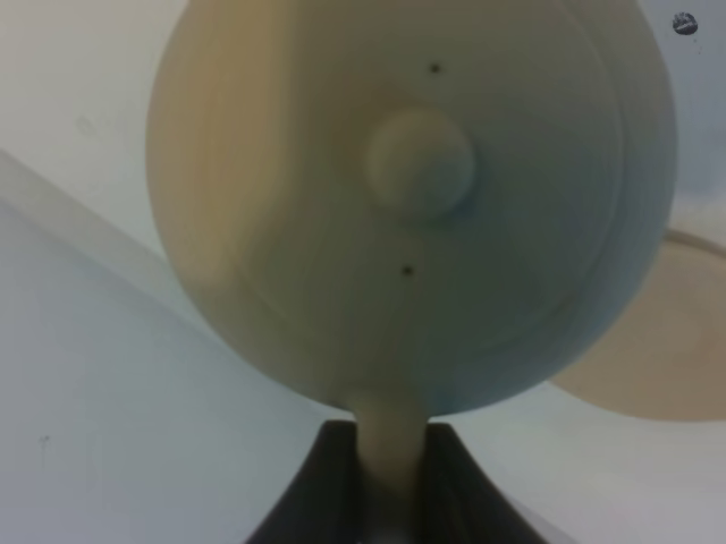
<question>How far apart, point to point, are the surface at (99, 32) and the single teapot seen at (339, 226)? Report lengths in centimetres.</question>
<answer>approx 20 centimeters</answer>
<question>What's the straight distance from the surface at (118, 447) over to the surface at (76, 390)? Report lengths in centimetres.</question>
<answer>Straight line: 4 centimeters.</answer>
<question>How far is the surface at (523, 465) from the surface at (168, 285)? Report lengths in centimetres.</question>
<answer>Estimated: 24 centimeters.</answer>
